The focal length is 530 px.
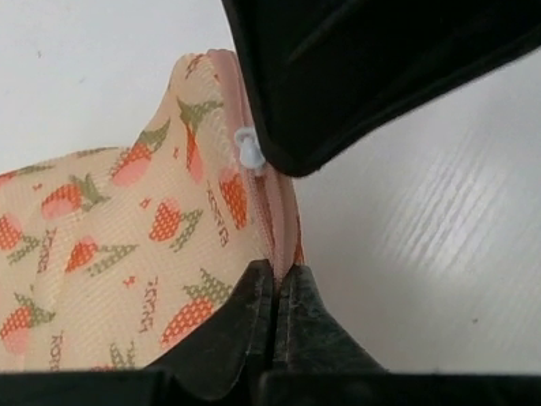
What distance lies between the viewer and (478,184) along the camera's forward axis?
11.21 inches

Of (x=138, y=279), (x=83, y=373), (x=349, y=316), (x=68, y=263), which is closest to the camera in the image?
(x=83, y=373)

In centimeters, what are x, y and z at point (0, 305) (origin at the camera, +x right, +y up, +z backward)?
(-12.3, -4.7, -24.9)

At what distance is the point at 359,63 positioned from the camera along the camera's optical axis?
0.348 ft

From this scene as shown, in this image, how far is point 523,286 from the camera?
10.22 inches

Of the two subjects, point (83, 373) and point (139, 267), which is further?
point (139, 267)

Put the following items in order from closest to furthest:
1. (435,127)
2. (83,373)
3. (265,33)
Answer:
(83,373) < (265,33) < (435,127)

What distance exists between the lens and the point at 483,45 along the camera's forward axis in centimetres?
8.6

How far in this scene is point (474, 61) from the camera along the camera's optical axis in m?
0.09

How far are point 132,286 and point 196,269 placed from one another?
0.104 ft

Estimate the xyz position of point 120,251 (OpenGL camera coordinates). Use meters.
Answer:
(-0.063, -0.021, -0.229)

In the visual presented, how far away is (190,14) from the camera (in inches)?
15.11

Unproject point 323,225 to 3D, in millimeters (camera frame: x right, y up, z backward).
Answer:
(30, -13, -299)

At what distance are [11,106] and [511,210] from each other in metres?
0.34

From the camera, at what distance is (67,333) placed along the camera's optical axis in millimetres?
221

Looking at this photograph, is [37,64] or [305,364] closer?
[305,364]

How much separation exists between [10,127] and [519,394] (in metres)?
0.41

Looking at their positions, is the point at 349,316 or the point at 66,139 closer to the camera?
the point at 349,316

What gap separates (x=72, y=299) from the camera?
0.753 ft

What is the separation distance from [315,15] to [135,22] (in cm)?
32.1

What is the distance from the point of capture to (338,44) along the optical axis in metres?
0.11

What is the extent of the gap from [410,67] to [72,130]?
0.32m

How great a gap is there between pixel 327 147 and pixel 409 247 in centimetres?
17.5
